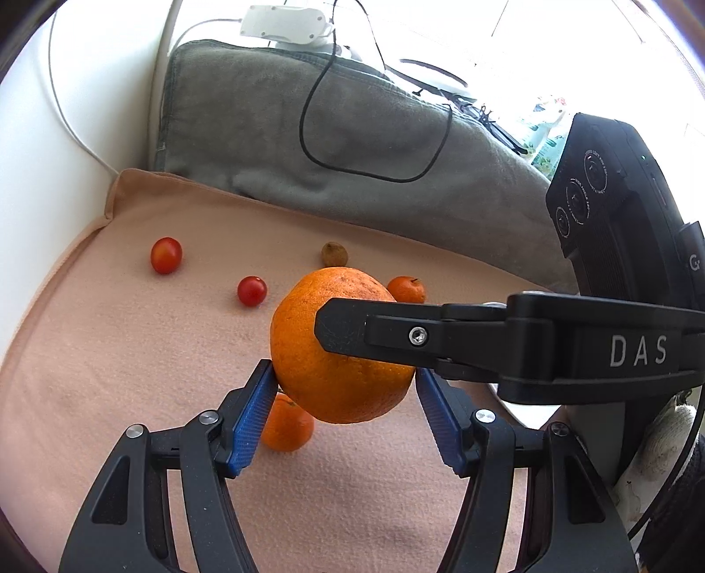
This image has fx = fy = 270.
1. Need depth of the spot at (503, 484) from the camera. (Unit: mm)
45
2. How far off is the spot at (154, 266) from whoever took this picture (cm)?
19.6
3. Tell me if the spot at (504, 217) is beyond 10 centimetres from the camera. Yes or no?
yes
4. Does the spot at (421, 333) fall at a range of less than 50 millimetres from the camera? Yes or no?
no
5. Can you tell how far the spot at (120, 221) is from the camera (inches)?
8.5
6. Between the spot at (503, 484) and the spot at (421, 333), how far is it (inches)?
1.9
